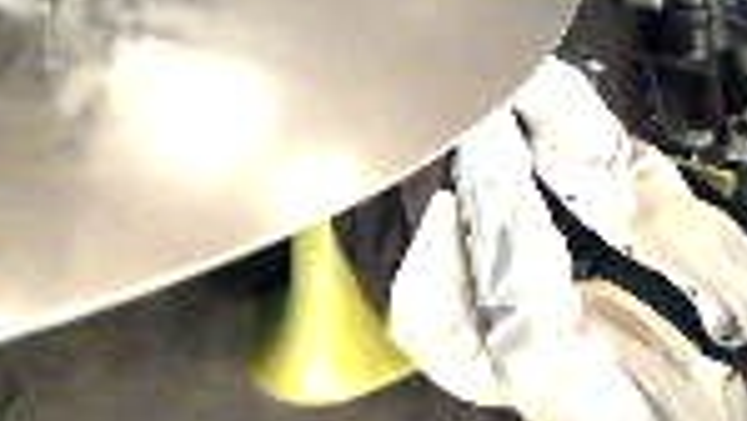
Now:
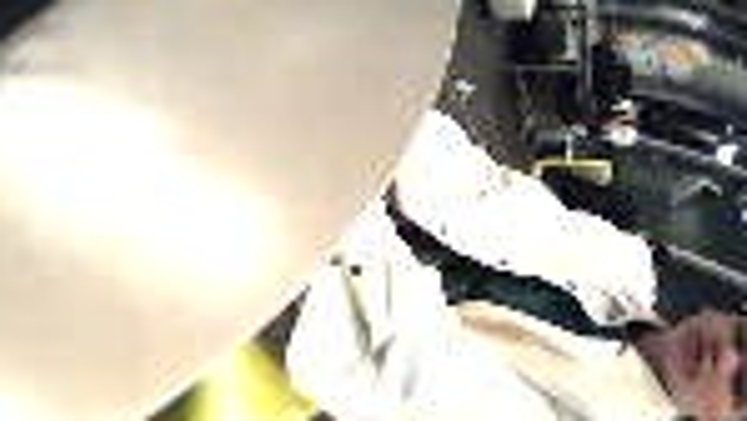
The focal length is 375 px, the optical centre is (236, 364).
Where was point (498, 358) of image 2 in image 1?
[612, 351]
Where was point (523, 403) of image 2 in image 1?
[628, 405]
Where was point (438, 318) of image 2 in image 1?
[560, 290]
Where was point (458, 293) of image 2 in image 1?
[582, 268]
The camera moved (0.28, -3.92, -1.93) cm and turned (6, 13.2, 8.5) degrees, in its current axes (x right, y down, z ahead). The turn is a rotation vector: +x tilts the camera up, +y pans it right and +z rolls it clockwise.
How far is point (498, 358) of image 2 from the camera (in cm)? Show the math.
Match in image 1: (612, 351)
Lens distortion: too large to triangulate
Depth ≈ 41.5 cm
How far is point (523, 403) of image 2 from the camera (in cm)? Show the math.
Match in image 1: (628, 405)
Lens distortion: too large to triangulate
Depth ≈ 38.5 cm
